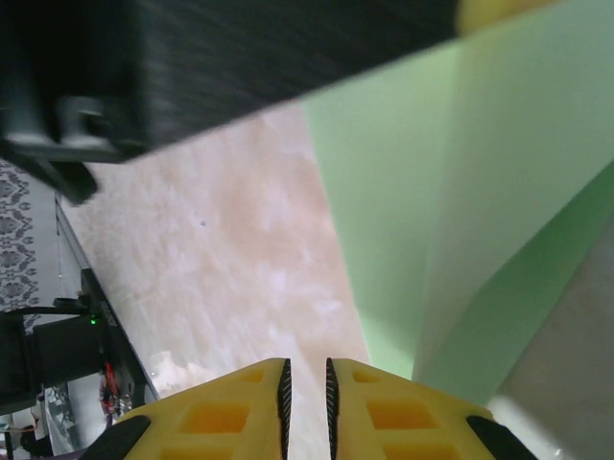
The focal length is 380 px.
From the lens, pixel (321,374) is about 6 inches away.
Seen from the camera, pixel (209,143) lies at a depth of 7 inches.
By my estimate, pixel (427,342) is 4 inches from the camera.
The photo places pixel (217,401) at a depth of 3 inches.
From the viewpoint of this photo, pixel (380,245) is 5 inches away.
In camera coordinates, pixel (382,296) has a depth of 5 inches.
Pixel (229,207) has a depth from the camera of 7 inches.
